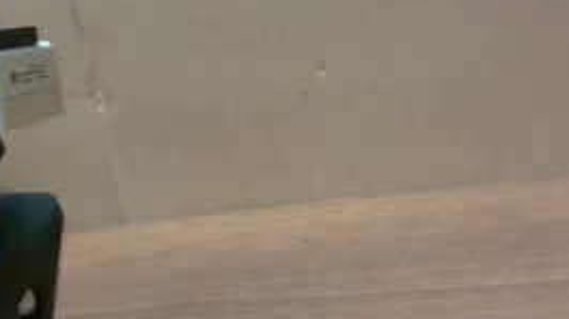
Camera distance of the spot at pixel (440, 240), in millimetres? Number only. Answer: 544
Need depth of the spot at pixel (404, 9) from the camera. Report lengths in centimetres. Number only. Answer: 58
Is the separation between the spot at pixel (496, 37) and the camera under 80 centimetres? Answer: Yes
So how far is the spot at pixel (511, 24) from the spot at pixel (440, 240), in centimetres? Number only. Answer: 18
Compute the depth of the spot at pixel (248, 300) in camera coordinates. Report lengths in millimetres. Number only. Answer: 491
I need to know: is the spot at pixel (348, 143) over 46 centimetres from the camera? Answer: Yes
